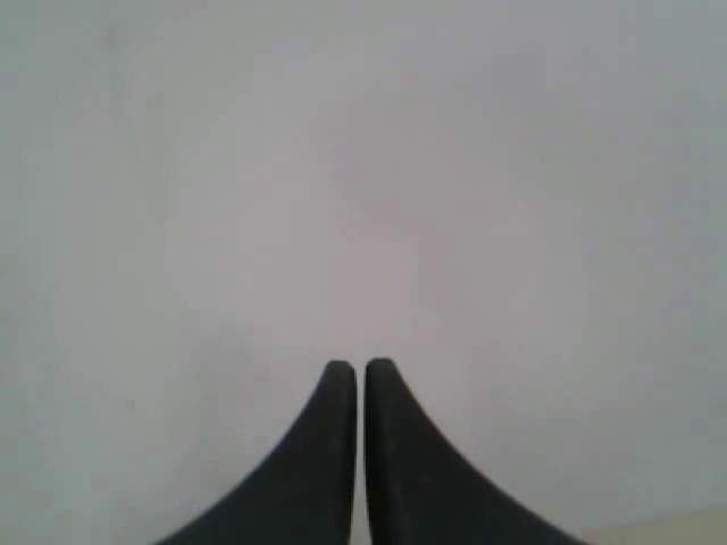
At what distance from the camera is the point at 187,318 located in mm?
708

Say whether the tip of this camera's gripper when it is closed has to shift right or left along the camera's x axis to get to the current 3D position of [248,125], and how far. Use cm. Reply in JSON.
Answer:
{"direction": "left", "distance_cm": 13.2}

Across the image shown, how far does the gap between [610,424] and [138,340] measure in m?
0.595

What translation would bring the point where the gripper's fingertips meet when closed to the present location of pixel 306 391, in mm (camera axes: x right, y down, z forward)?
(-71, 151, 596)

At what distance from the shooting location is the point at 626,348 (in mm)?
663

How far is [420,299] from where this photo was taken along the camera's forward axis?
0.681 meters

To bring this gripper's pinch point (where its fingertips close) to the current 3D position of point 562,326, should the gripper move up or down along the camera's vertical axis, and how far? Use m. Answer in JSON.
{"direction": "down", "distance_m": 0.061}

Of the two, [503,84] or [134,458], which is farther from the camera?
[134,458]

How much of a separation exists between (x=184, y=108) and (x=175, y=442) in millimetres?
427

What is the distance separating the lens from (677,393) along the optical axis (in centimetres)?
66.6

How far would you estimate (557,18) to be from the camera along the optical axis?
0.613 metres

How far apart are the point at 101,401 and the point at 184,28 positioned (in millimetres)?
481

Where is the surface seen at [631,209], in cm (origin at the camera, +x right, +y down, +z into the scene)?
(30.4, -4.4, 63.7)

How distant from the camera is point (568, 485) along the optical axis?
27.67 inches

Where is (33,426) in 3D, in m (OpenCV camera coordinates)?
(-0.442, 0.240, 0.761)

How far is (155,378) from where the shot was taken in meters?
0.727

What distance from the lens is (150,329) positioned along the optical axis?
2.345ft

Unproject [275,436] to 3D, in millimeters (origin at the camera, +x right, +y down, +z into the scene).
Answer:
(-112, 243, 726)

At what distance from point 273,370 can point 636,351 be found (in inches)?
17.32

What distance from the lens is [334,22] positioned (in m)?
0.635

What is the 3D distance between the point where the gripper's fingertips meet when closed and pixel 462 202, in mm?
554

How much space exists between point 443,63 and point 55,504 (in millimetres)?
774

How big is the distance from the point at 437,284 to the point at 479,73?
0.812 ft
